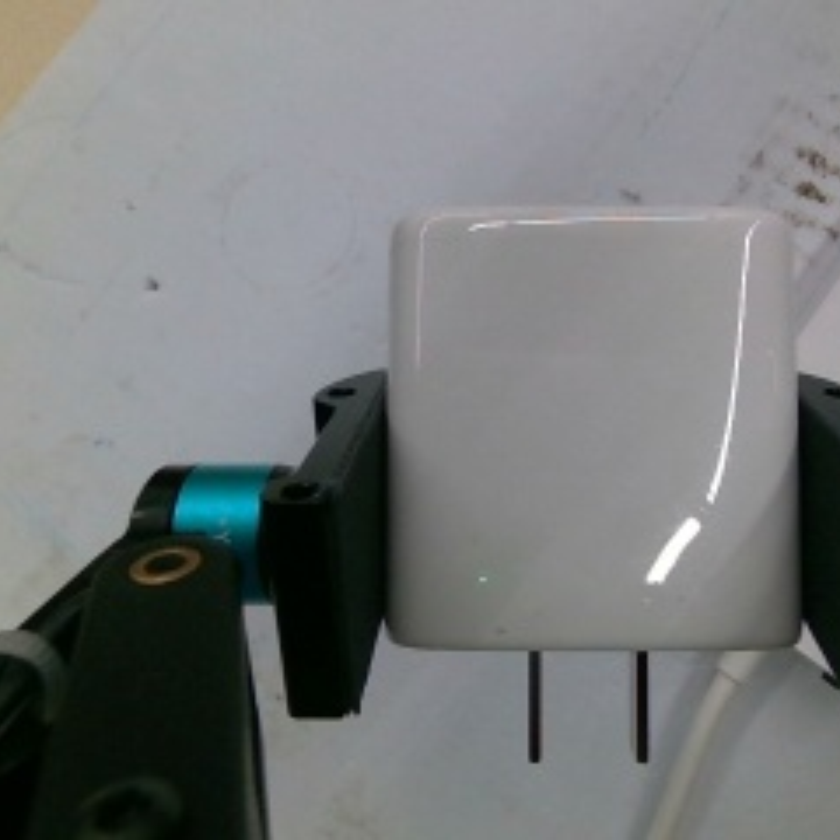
* **the white charger block grasp width (metres):** 0.048
* **the white charger block camera distance (metres):** 0.087
